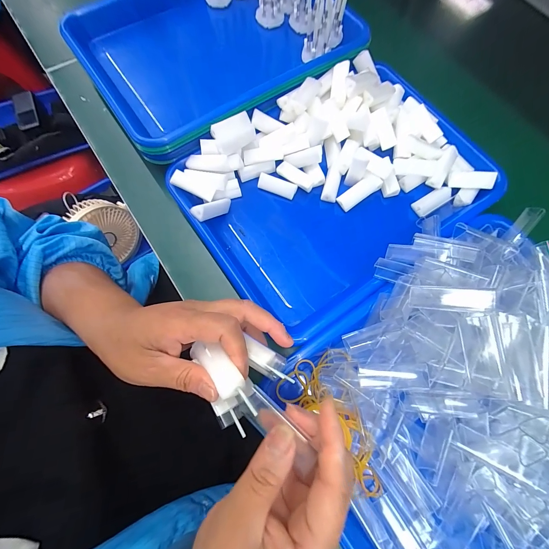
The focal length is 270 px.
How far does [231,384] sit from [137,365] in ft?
0.217

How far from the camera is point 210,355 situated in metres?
0.196

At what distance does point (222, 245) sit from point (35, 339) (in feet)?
0.578

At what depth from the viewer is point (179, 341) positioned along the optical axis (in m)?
0.185

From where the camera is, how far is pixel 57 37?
1.635 ft

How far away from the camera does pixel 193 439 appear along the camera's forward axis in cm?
24.8

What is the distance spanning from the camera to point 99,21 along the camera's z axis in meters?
0.351

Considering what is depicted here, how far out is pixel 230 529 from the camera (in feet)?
0.443

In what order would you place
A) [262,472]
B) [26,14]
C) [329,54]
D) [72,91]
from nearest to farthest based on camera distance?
[262,472], [329,54], [72,91], [26,14]

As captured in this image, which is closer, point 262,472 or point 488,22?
point 262,472

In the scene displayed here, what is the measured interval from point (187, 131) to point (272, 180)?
0.105 meters

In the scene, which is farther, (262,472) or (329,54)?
(329,54)

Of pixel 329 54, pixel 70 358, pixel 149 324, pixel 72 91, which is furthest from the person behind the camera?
pixel 72 91

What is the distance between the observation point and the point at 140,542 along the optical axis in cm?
18.4

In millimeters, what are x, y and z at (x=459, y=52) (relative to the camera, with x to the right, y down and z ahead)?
(886, -1061, 1266)

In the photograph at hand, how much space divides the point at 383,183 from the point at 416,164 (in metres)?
0.044

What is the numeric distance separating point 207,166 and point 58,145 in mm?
651

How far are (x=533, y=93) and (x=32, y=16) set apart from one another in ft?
6.462

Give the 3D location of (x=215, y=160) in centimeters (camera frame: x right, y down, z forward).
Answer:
(-6.5, -12.6, 29.6)

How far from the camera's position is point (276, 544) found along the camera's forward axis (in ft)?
0.441

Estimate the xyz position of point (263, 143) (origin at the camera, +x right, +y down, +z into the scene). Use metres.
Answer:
(-0.013, -0.157, 0.320)

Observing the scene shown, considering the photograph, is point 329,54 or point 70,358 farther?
point 329,54

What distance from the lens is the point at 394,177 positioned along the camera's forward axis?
1.025 feet
